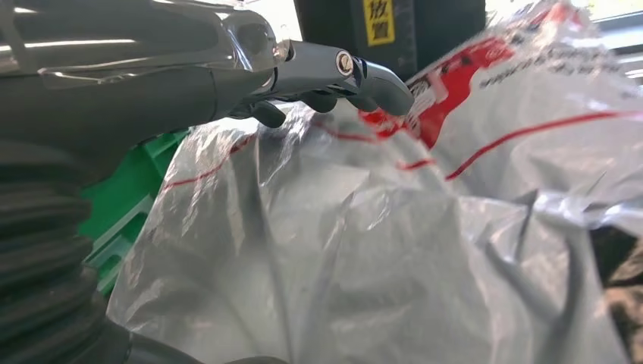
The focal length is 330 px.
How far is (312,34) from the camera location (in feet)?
0.84

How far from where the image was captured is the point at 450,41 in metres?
0.23

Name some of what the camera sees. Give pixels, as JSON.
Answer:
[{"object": "package", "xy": [365, 251]}]
